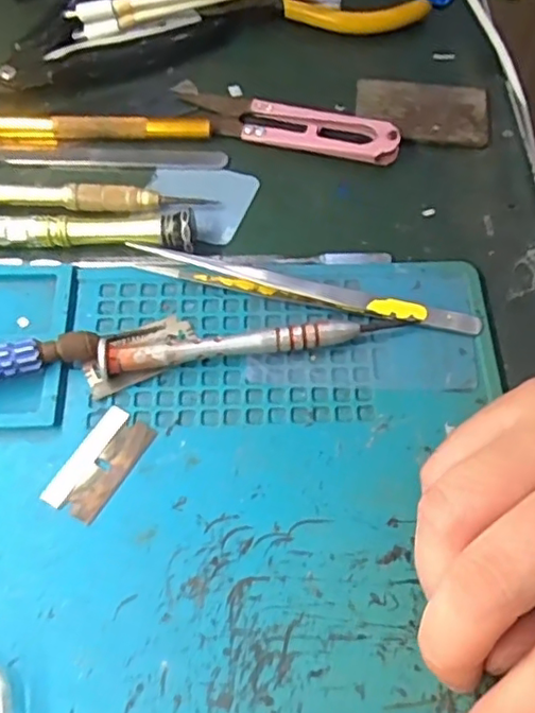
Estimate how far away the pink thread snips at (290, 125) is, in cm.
28.3
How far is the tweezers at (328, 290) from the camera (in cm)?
24.6
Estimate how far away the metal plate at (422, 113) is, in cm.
29.3
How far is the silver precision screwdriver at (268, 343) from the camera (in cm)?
23.5
